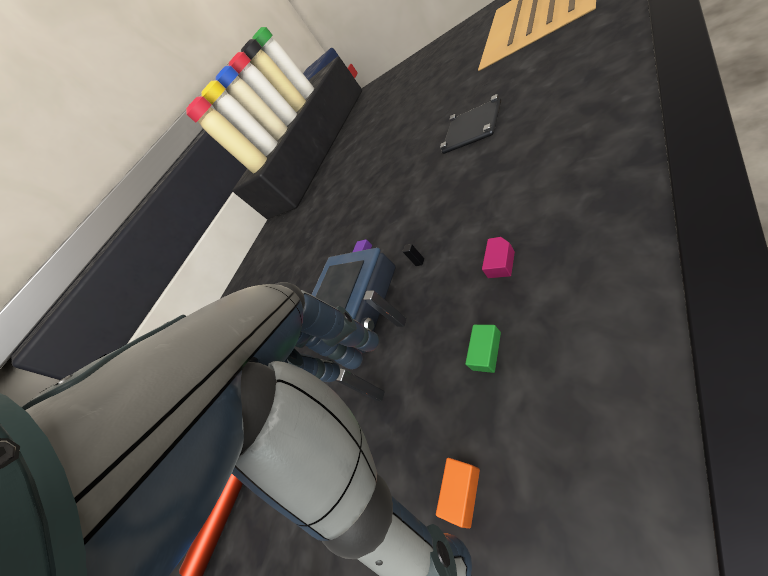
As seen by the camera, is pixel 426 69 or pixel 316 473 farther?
pixel 426 69

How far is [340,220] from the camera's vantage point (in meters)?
0.857

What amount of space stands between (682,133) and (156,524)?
1.928 feet

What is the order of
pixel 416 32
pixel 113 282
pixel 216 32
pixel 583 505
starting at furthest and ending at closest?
pixel 416 32
pixel 216 32
pixel 113 282
pixel 583 505

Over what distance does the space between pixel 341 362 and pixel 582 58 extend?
29.59 inches

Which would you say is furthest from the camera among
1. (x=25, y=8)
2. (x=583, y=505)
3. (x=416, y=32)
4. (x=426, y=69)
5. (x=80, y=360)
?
(x=416, y=32)

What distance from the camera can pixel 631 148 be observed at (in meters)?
0.441

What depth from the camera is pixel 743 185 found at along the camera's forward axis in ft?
1.089

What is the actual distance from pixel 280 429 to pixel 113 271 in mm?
1624

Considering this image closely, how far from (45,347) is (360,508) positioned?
1600 millimetres

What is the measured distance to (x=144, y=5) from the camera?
5.788ft

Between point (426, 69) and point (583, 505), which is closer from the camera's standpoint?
point (583, 505)

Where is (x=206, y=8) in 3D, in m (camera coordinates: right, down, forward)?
(-1.117, -1.759, 2.018)

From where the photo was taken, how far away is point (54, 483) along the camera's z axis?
0.041m

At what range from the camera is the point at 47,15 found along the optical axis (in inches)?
57.91

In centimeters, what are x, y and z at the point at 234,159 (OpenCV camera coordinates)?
(-79.3, -68.2, 170.1)

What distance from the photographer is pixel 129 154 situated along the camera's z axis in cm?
166.9

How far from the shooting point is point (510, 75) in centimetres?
73.4

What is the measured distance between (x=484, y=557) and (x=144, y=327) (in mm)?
1512

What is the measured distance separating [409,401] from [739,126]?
5.347ft

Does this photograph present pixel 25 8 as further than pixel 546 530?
Yes

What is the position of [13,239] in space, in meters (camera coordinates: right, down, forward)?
(-1.558, -0.204, 1.348)

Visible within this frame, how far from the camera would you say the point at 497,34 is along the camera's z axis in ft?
2.886
